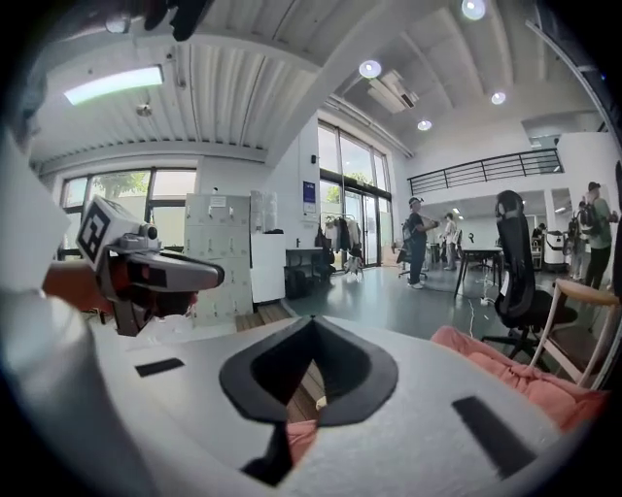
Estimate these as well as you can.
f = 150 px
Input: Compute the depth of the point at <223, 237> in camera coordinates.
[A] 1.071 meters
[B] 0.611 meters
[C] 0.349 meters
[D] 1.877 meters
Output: D
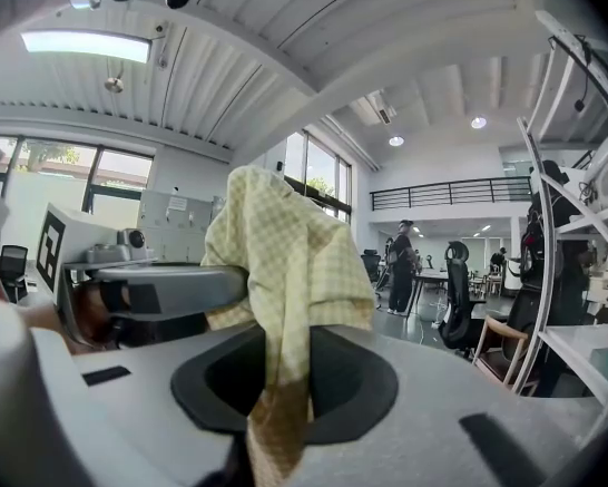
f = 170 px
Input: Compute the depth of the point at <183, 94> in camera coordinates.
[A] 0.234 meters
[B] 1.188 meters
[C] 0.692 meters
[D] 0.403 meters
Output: B
